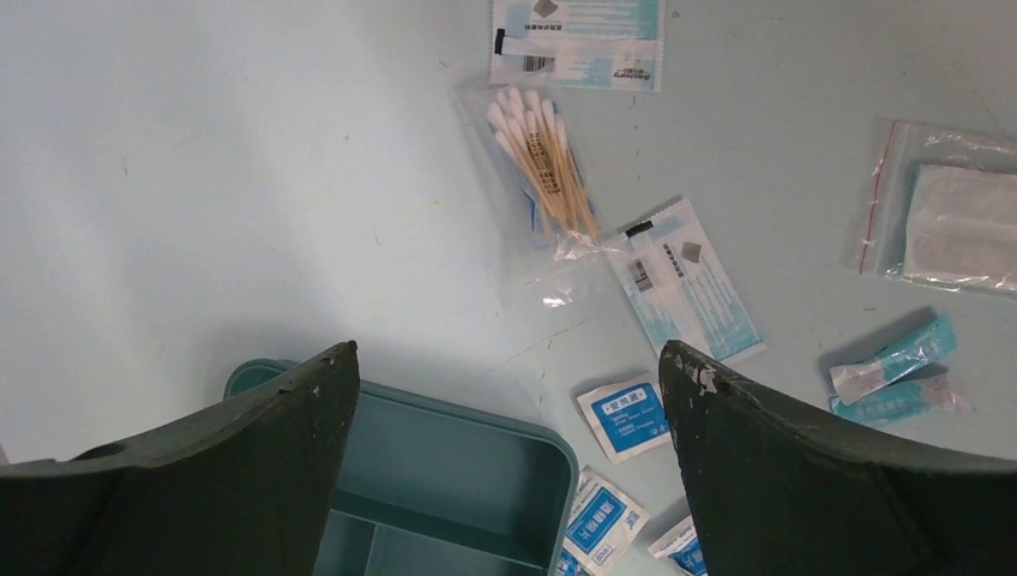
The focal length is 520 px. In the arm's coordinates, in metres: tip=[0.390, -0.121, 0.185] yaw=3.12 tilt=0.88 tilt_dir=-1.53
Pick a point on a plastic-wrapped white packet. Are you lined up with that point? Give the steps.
Plastic-wrapped white packet: at (623, 407)
Going straight down, the gripper lands at: (533, 321)
Error right in the image ≈ 0.055 m
Error up in the image ≈ -0.052 m
Image right, in the arm's axes = (cos(yaw), sin(yaw)) = (cos(3.12), sin(3.12)) = (-1.000, 0.022)
Image up, in the arm's axes = (-sin(yaw), cos(yaw)) = (-0.022, -1.000)
Move = error right × image right + error up × image up = 0.055 × (-1.000, 0.022) + (-0.052) × (-0.022, -1.000) = (-0.054, 0.053) m
New position = tip + move = (0.390, -0.121) + (-0.054, 0.053) = (0.336, -0.068) m
Distance to move = √((-0.054)² + 0.053²) = 0.076 m
Lined up (within 0.02 m)? 0.076 ≥ 0.02, so no
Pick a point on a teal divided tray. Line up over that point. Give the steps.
Teal divided tray: at (457, 477)
Going straight down, the gripper lands at: (533, 321)
Error right in the image ≈ -0.048 m
Error up in the image ≈ -0.097 m
Image right, in the arm's axes = (cos(yaw), sin(yaw)) = (cos(3.12), sin(3.12)) = (-1.000, 0.022)
Image up, in the arm's axes = (-sin(yaw), cos(yaw)) = (-0.022, -1.000)
Move = error right × image right + error up × image up = -0.048 × (-1.000, 0.022) + (-0.097) × (-0.022, -1.000) = (0.050, 0.096) m
New position = tip + move = (0.390, -0.121) + (0.050, 0.096) = (0.440, -0.025) m
Distance to move = √(0.050² + 0.096²) = 0.108 m
Lined up before the move (within 0.02 m)? 0.108 ≥ 0.02, so no
